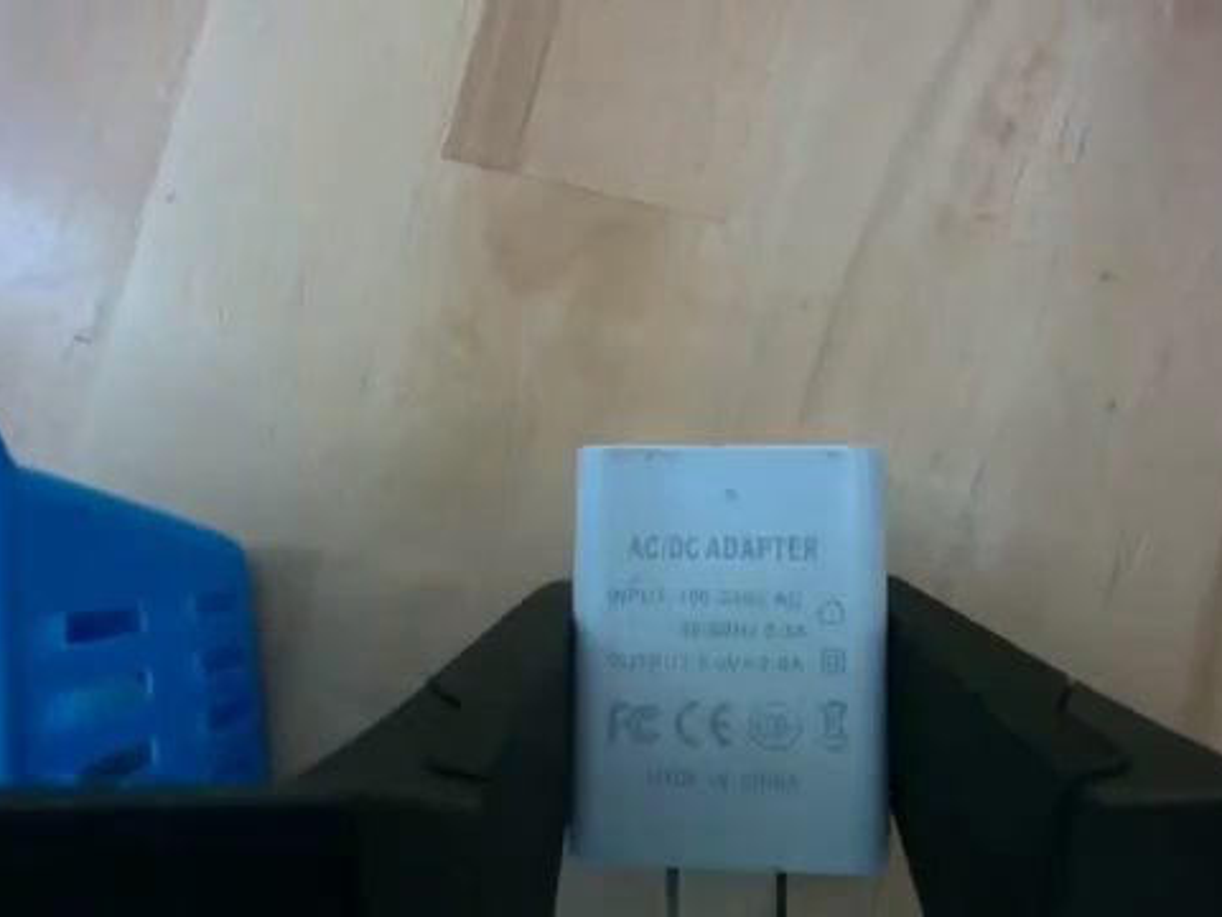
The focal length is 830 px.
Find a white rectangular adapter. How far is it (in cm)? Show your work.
Location: (731, 551)
Endpoints: (730, 866), (733, 445)
Apparent span = √((733 - 730)² + (866 - 445)²) = 421 px
Actual span ≈ 4.5 cm
Distance from the camera = focal length · actual span / apparent span = 830 · 4.5 / 421 = 8.9 cm
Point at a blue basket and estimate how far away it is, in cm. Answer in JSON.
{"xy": [42, 620], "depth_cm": 7.2}
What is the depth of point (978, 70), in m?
0.11
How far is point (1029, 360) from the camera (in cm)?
10.8
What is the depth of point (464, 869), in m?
0.06
